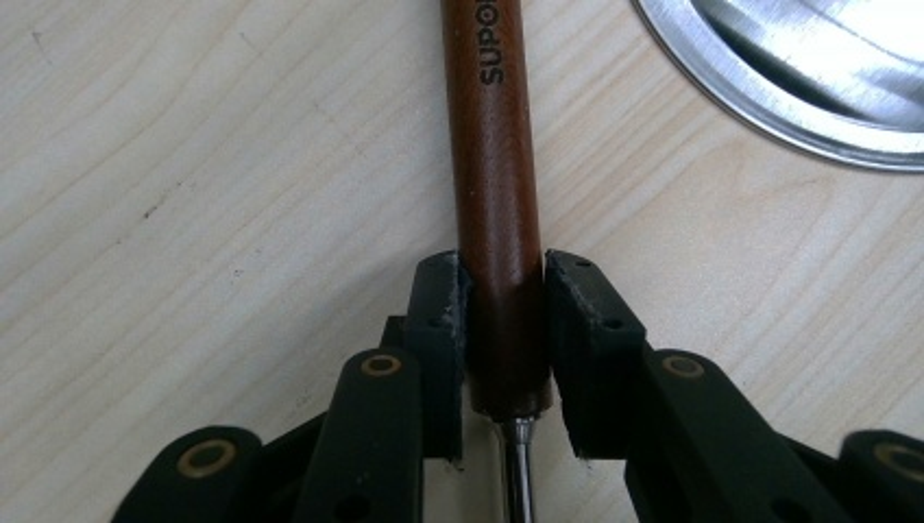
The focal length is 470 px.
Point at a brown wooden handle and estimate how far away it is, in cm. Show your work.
Pixel: (482, 22)
Endpoints: (458, 211), (534, 205)
Apparent size = √((534 - 458)² + (211 - 205)²) = 76 px
Real size ≈ 1.4 cm
Distance = focal length × real size / apparent size = 470 × 1.4 / 76 = 8.7 cm
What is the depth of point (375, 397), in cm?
6.3
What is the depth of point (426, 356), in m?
0.073
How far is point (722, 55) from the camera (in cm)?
11.3
